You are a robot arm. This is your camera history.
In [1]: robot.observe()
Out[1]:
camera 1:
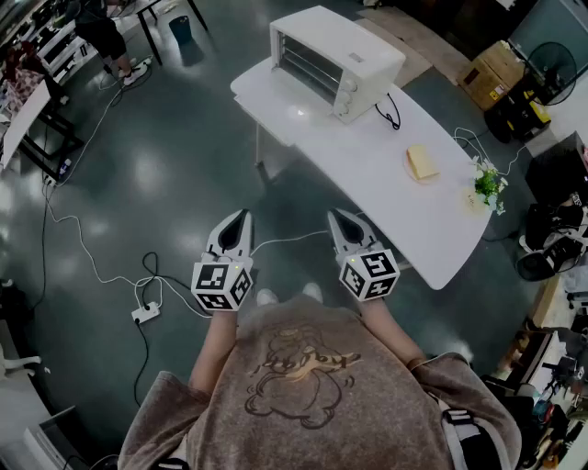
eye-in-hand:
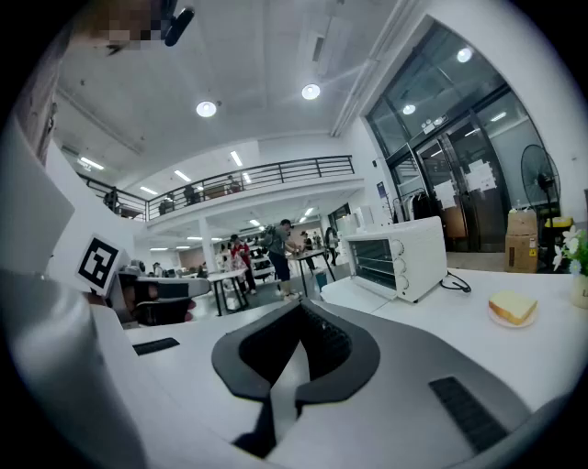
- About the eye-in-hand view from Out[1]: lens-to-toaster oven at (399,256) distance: 0.4 meters
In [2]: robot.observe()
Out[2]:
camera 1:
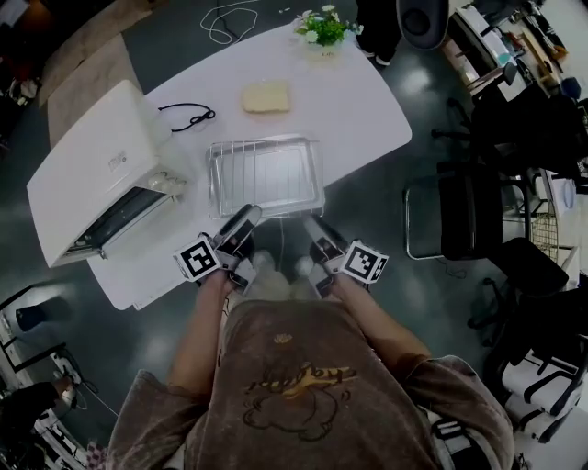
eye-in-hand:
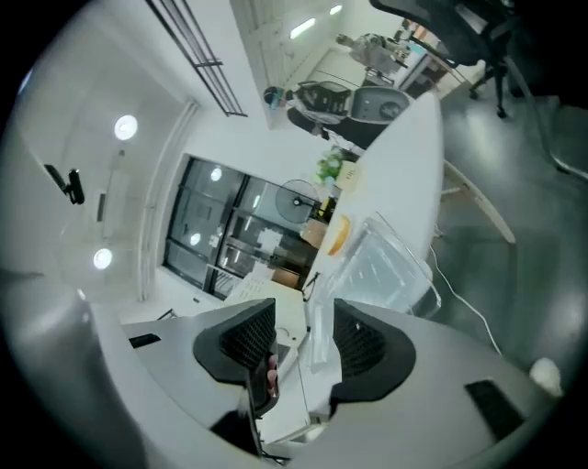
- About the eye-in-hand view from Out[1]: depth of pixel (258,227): 5.4 meters
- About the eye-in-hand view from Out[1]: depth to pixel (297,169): 4.2 meters
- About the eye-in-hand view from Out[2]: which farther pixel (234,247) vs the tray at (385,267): Pixel (234,247)
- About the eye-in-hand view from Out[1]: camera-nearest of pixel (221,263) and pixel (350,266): Pixel (350,266)
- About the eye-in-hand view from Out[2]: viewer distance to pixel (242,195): 3.2 meters
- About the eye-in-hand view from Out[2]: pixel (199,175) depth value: 3.1 meters
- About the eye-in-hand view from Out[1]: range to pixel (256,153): 4.1 meters
